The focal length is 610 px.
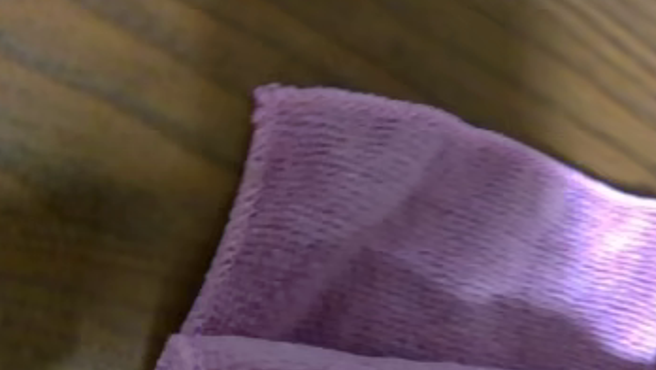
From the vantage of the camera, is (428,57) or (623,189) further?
(623,189)

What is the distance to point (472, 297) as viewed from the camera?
6.03 inches

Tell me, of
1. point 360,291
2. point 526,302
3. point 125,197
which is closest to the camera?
point 125,197

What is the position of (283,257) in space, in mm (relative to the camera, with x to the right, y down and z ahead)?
(-9, 16, 130)

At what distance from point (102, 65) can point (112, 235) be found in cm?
3.2

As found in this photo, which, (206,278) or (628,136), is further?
(628,136)

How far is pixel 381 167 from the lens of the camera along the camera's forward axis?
139 mm

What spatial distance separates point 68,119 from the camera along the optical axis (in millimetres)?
113

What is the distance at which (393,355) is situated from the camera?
5.48 inches

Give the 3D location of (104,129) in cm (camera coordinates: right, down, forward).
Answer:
(-4.2, -1.0, 11.5)

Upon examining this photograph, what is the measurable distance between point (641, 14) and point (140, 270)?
0.501 ft

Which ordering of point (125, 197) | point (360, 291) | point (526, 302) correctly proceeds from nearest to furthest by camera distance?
point (125, 197) < point (360, 291) < point (526, 302)

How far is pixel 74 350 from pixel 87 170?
0.111ft

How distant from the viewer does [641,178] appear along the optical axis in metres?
0.18

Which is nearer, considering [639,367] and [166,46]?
[166,46]

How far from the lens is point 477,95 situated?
0.15 m

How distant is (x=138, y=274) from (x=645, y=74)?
0.492 ft

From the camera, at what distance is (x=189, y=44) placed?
122 mm

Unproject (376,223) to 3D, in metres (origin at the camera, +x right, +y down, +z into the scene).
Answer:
(0.011, 0.009, 0.141)

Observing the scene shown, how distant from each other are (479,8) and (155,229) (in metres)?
0.09

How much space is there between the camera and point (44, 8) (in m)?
0.11

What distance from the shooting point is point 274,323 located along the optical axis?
127 millimetres

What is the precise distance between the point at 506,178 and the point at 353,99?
1.86 inches
